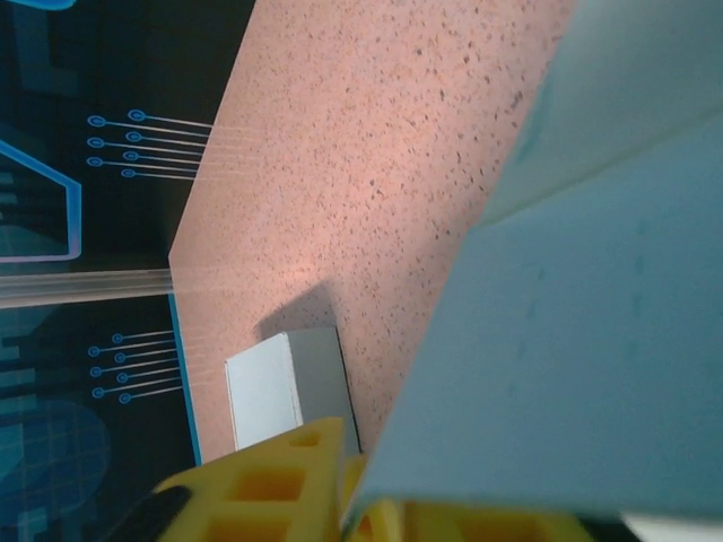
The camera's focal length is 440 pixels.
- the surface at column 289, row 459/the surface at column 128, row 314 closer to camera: the surface at column 289, row 459
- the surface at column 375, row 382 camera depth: 29 cm
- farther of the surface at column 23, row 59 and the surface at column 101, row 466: the surface at column 101, row 466
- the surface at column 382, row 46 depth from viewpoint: 26 cm
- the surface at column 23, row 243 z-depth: 66 cm
